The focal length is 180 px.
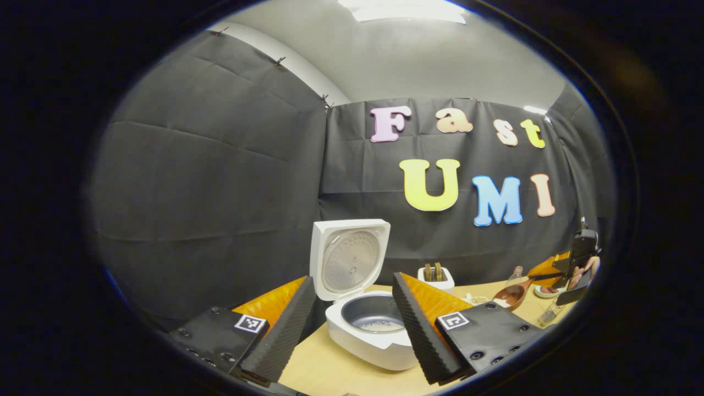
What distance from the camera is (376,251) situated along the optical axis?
529 millimetres

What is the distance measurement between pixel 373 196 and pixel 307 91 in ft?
3.45

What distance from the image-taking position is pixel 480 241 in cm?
74.1

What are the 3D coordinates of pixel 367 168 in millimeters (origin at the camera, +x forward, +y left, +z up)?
(1100, -97, 226)

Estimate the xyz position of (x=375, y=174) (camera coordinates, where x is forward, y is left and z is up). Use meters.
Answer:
(1.067, -0.149, 0.180)

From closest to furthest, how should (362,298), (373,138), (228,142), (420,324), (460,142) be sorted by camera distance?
(420,324), (362,298), (228,142), (460,142), (373,138)

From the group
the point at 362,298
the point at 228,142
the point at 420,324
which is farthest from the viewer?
the point at 228,142

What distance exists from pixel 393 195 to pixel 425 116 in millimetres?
690

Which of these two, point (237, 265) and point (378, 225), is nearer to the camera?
point (378, 225)

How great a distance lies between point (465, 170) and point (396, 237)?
23.52 inches

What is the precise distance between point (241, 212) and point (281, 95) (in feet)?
2.71

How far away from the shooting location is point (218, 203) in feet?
1.79

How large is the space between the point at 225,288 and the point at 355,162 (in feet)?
3.60

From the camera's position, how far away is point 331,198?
3.729 ft

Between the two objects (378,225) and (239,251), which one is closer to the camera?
(378,225)

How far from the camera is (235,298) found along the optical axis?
20.76 inches

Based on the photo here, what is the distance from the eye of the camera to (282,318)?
7.7 centimetres

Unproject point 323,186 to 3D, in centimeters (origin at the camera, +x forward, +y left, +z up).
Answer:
(117.7, 19.5, 10.0)

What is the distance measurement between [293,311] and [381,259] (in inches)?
19.77

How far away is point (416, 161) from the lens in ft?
3.19

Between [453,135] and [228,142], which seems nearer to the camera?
[228,142]

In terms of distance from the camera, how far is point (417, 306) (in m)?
0.09

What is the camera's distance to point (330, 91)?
93.47 inches
